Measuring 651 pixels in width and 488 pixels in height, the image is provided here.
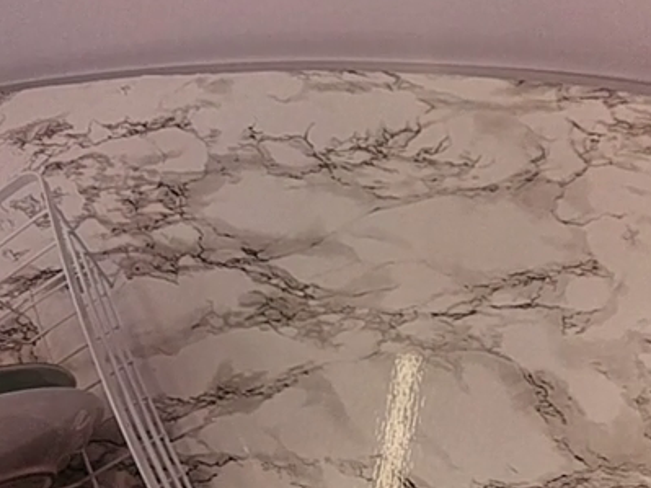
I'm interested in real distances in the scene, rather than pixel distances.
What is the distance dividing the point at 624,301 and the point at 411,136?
0.210 m

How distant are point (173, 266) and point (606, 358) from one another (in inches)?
12.68

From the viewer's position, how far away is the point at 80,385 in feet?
1.289

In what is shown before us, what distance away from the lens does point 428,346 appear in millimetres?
361

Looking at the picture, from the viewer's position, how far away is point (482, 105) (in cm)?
45.2

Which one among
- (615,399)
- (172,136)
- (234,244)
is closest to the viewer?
(615,399)

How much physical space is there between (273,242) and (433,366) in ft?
0.496

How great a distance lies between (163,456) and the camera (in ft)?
1.149

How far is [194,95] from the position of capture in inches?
20.49

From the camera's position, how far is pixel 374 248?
15.90 inches

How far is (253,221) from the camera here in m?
0.435

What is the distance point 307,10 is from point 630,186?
0.312 meters

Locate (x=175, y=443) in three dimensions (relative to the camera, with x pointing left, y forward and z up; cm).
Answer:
(10.4, 35.9, -13.4)

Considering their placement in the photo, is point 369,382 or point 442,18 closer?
point 369,382

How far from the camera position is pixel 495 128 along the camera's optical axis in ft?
1.438

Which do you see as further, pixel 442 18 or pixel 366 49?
pixel 366 49

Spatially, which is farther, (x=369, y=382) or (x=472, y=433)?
(x=369, y=382)

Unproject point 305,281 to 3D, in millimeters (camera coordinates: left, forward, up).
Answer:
(14, 401, -27)

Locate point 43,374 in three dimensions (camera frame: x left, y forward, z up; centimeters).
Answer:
(14.9, 26.6, -6.6)

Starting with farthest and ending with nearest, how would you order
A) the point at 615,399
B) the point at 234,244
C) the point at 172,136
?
1. the point at 172,136
2. the point at 234,244
3. the point at 615,399

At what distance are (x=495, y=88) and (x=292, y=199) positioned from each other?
199mm

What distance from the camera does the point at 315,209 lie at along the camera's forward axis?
429mm

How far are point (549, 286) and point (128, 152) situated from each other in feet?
1.251
